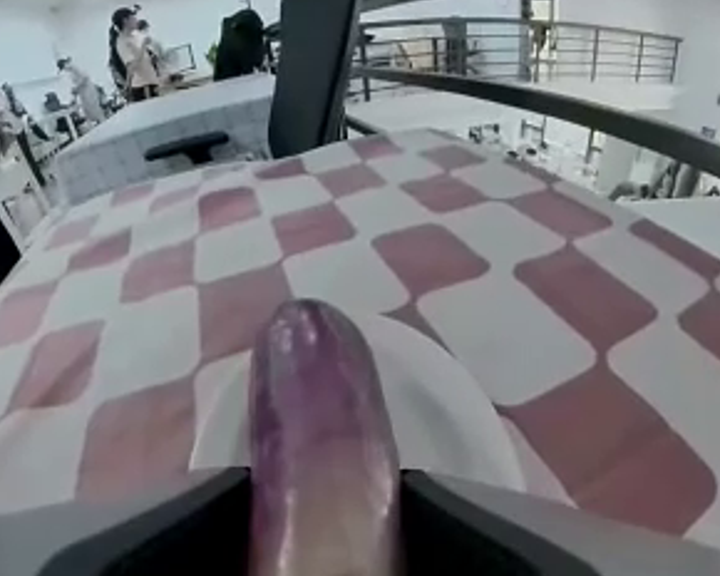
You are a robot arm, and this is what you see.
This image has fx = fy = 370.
Distance of the eggplant at (321, 415) from the lens? 9.5 cm
What's the z-distance of the dish at (472, 391) from the camera? 16.7 cm
Out of the spot at (254, 304) and the spot at (165, 162), which is closer in? the spot at (254, 304)
Estimate the real-world distance between the eggplant at (321, 415) and the spot at (165, 162). 116.4 cm
